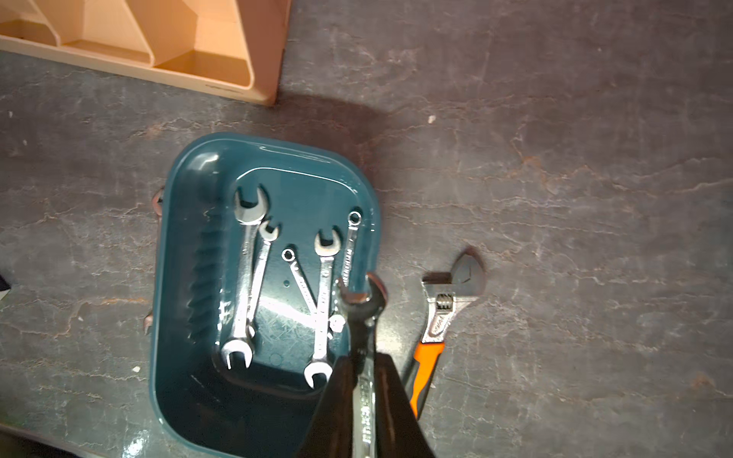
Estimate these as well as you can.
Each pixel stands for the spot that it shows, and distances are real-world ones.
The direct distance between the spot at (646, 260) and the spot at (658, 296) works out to 3.5cm.
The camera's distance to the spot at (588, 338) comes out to 25.1cm.
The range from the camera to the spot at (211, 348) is 26.6cm.
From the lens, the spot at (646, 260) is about 24.0cm away.
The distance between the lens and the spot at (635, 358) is 25.0cm.
